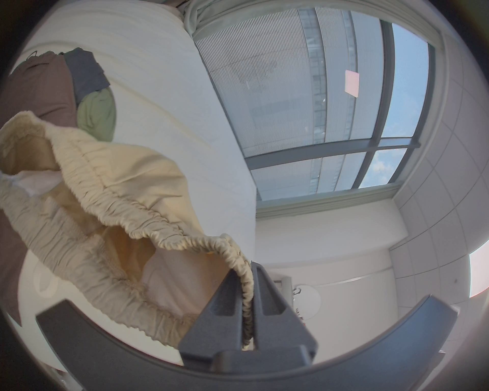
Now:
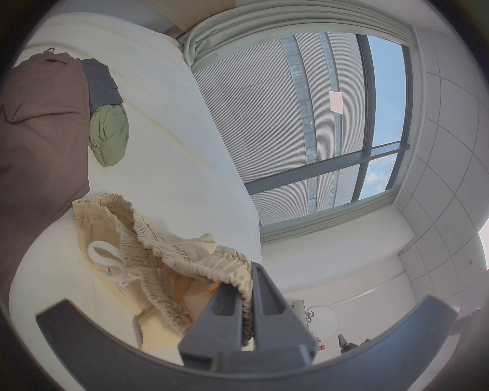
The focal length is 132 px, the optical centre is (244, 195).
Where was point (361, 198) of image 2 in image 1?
[361, 187]
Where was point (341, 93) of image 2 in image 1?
[358, 75]
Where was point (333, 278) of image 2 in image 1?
[322, 259]
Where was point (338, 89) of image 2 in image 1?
[355, 70]
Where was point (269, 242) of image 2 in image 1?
[264, 218]
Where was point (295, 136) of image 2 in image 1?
[304, 113]
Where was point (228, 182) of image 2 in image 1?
[227, 155]
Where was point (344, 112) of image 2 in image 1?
[359, 95]
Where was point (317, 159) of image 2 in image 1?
[325, 139]
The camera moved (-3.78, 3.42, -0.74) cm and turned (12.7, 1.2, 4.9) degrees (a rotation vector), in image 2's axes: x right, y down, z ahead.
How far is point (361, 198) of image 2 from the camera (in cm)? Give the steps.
In image 1: (361, 187)
Lens distortion: too large to triangulate
Estimated depth: about 171.9 cm
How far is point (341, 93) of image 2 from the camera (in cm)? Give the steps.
In image 1: (358, 75)
Lens distortion: too large to triangulate
Estimated depth: about 87.6 cm
